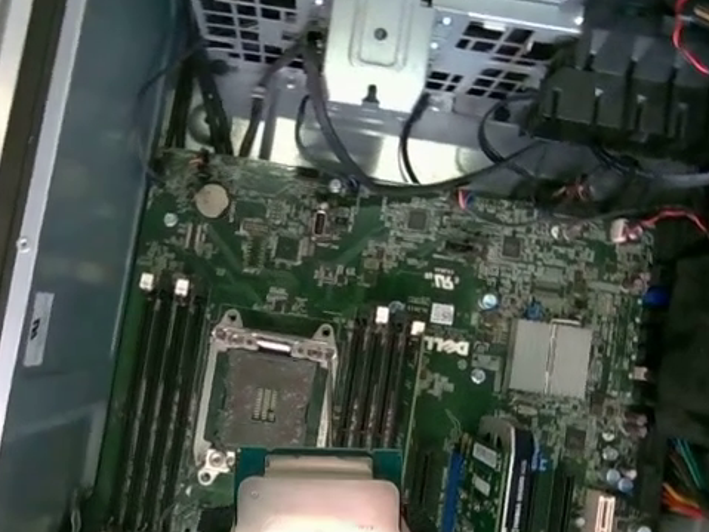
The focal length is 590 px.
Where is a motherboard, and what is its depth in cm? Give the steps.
Position in the image: (450, 331)
Edges: (120, 360), (632, 390)
Size in the image = sqrt((632 - 120)^2 + (390 - 360)^2) = 513 px
Real size ≈ 30.2 cm
Distance from the camera = focal length * real size / size in the image = 590 * 30.2 / 513 = 34.7 cm
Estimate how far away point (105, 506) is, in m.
0.338
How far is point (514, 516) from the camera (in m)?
0.270
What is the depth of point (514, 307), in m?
0.347
